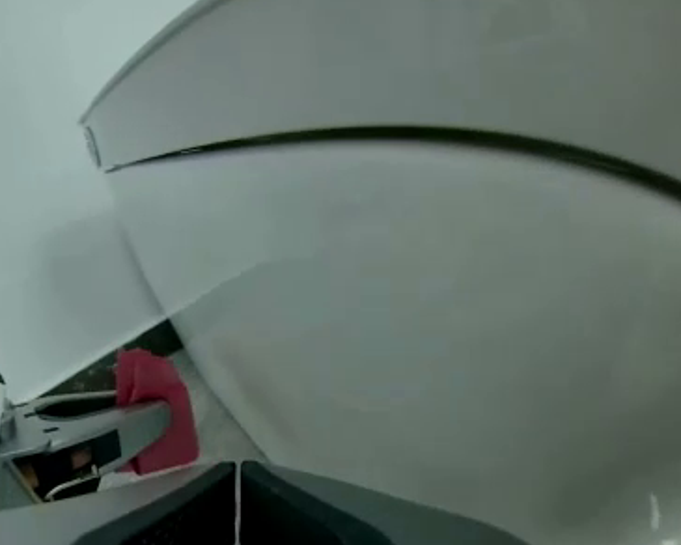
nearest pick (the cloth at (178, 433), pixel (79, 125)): The cloth at (178, 433).
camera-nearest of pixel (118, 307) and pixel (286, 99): Pixel (286, 99).
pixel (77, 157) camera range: 331 mm.
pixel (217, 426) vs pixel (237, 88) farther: Pixel (217, 426).
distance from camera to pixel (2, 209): 240 mm.
